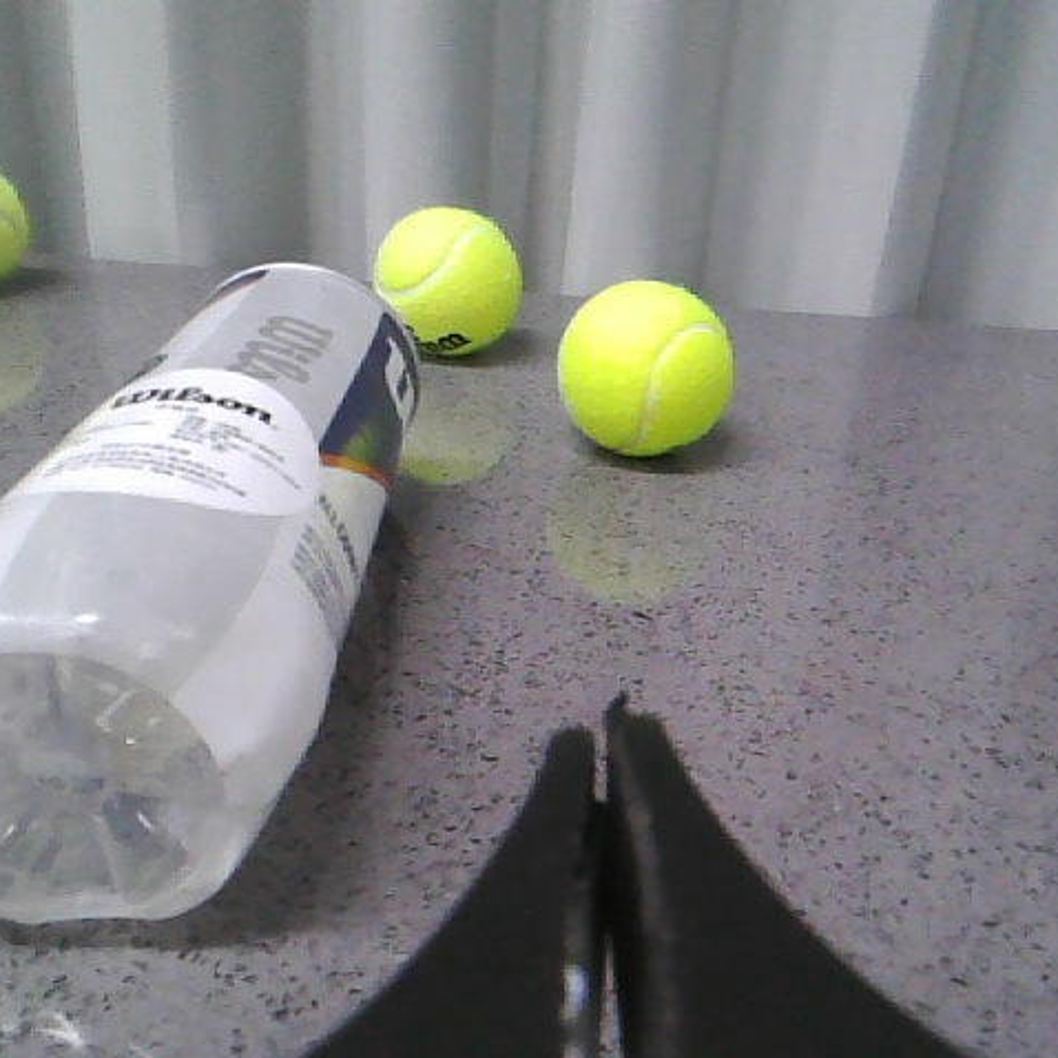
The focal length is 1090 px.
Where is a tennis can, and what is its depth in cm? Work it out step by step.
Position in the image: (178, 576)
Endpoints: (0, 498), (329, 689)
Span in the image = √((329 - 0)² + (689 - 498)²) = 380 px
Real span ≈ 7.0 cm
Depth = focal length × real span / span in the image = 1090 × 7.0 / 380 = 20.1 cm
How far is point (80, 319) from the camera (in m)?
0.511
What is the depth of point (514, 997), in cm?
6.7
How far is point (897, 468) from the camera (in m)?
0.434
